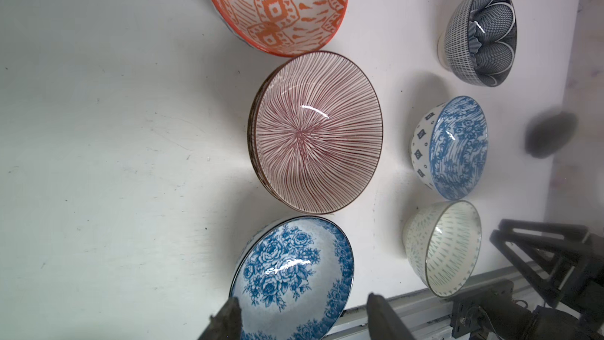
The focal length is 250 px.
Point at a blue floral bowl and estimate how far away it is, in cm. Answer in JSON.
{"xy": [449, 140], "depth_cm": 35.2}
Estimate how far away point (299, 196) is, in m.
0.212
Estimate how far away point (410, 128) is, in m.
0.339
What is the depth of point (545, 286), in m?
0.265
